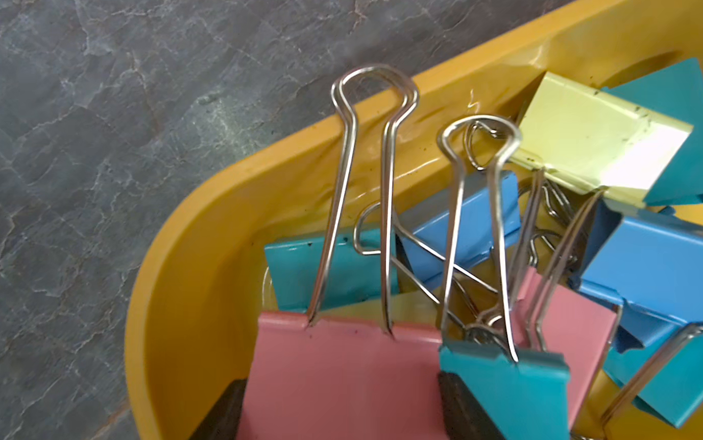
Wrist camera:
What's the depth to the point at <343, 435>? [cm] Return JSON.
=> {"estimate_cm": 8.4}
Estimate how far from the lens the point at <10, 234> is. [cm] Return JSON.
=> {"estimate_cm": 15.7}
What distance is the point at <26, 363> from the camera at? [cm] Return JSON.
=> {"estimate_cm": 15.7}
